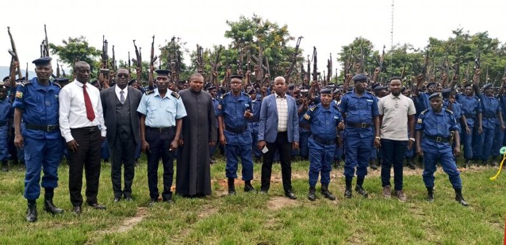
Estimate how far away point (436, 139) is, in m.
5.566
